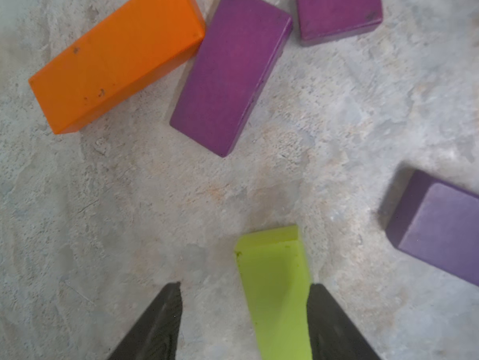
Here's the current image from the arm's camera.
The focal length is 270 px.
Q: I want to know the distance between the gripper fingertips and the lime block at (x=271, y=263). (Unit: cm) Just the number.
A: 1.9
